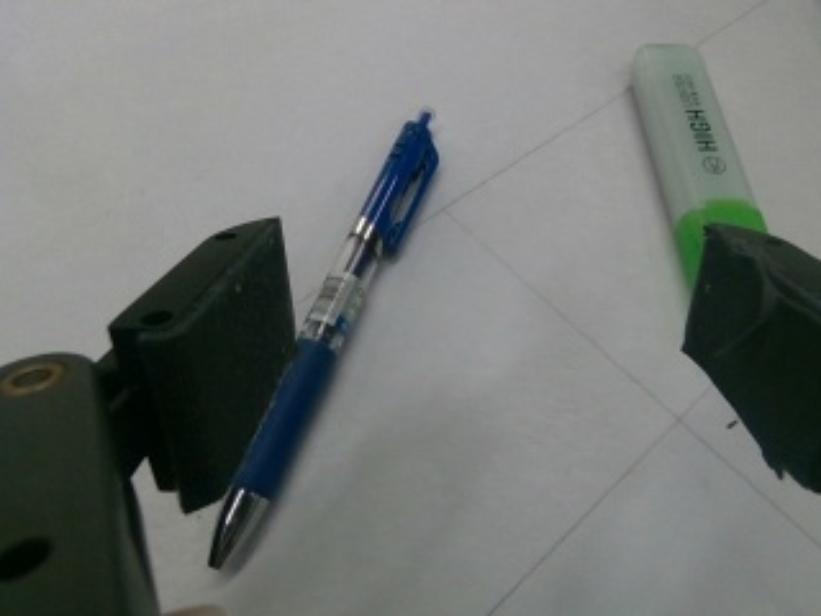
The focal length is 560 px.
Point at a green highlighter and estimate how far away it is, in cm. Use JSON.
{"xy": [694, 155], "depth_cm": 16.9}
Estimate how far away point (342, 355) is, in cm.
14.8
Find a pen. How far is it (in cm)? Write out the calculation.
Location: (375, 237)
Edges: (212, 566), (427, 131)
Apparent size = sqrt((427 - 212)^2 + (566 - 131)^2) = 485 px
Actual size: about 13.6 cm
Depth = focal length * actual size / apparent size = 560 * 13.6 / 485 = 15.7 cm
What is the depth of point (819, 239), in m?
0.17
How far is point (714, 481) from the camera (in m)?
0.13
